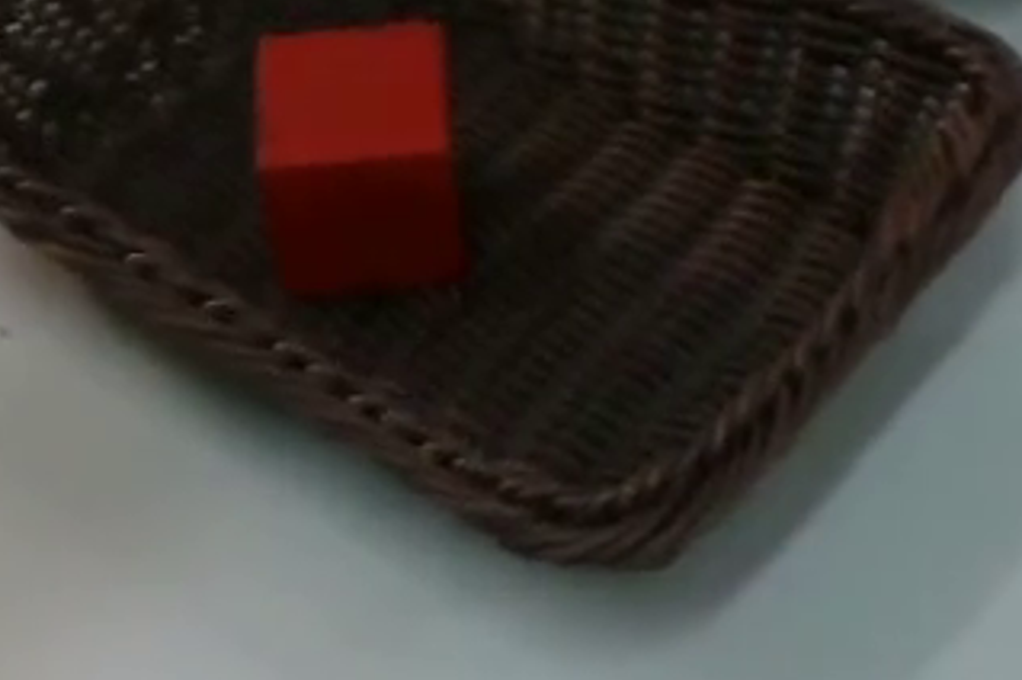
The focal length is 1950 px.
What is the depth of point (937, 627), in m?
0.461
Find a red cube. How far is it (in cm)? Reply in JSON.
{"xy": [354, 101], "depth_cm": 49.6}
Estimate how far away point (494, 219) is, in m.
0.539
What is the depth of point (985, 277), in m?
0.534
